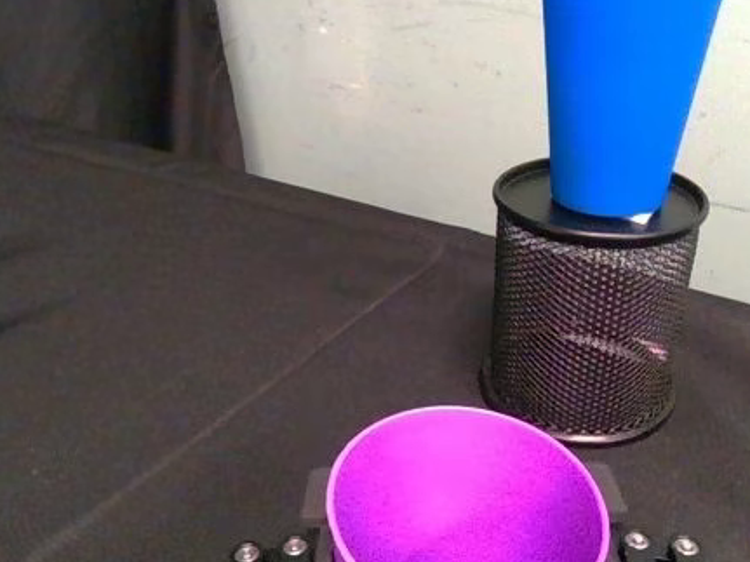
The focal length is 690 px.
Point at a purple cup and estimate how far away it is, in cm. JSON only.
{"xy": [470, 522], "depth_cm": 16.6}
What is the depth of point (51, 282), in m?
0.42
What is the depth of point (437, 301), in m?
0.39
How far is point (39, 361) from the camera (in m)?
0.34
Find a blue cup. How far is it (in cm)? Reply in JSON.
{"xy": [625, 35], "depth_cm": 22.1}
